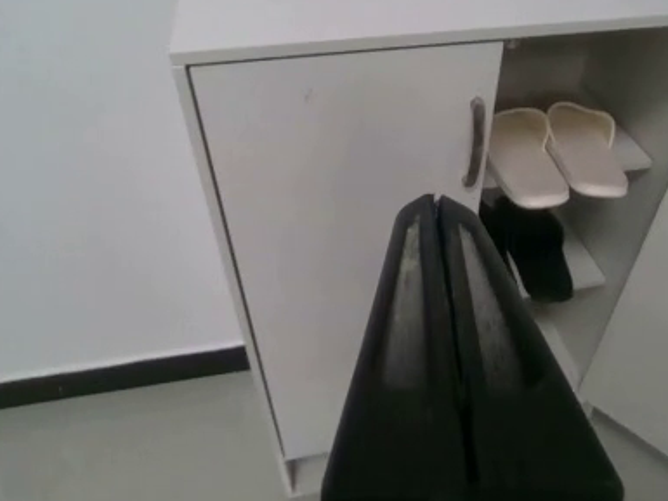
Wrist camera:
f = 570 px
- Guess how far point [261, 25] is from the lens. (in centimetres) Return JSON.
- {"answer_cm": 43.5}
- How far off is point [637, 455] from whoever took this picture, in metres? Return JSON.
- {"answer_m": 0.977}
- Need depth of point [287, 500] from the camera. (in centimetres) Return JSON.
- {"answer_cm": 97.4}
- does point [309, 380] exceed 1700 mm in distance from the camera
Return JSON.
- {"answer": false}
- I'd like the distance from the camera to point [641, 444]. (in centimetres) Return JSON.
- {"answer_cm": 98.7}
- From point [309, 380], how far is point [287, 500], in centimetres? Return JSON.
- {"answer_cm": 36.7}
